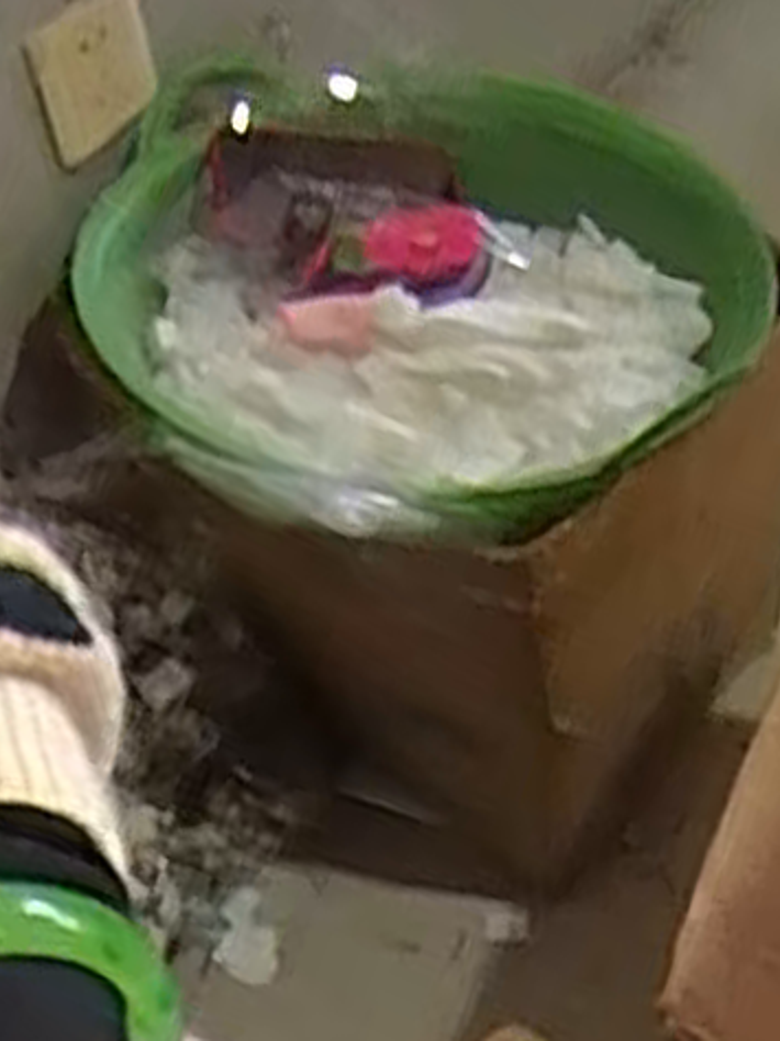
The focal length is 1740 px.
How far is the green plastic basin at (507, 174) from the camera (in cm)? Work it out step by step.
Opposite edges: (65, 273), (772, 325)
Actual size ~ 40.5 cm
Size in pixels = sqrt((772 - 65)**2 + (325 - 273)**2) = 709 px
Depth = focal length * actual size / size in pixels = 1740 * 40.5 / 709 = 99.4 cm
